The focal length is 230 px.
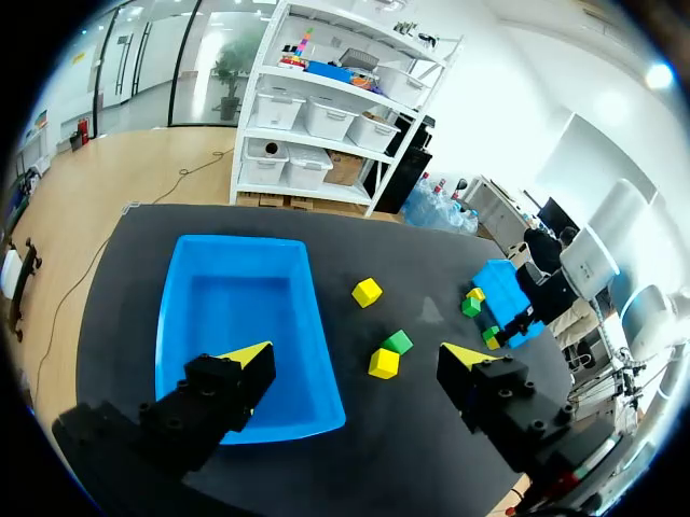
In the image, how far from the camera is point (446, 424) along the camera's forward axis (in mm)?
259

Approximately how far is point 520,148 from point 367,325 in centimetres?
352.2

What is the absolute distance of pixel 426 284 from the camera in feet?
1.49

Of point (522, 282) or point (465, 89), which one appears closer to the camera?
point (522, 282)

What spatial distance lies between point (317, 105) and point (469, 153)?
2.02 m

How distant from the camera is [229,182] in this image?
4.946 ft

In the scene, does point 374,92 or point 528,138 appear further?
point 528,138

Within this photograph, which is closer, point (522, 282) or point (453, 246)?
point (522, 282)

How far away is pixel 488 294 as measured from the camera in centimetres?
49.1

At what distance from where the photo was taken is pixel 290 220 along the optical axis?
421 mm

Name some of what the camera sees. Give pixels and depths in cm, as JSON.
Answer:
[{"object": "yellow cube", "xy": [367, 292], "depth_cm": 33.9}]

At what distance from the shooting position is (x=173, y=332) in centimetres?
17.3

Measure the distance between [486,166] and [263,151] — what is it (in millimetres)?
2703

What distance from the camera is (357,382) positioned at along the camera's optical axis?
0.27 meters

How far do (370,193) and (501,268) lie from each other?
59.18 inches

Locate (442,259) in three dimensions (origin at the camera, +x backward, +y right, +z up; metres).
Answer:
(-0.551, 0.222, 0.011)

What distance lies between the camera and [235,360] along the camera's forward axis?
84 mm

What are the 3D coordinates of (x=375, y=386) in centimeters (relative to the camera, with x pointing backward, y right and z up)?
(-27.2, 2.7, -16.5)
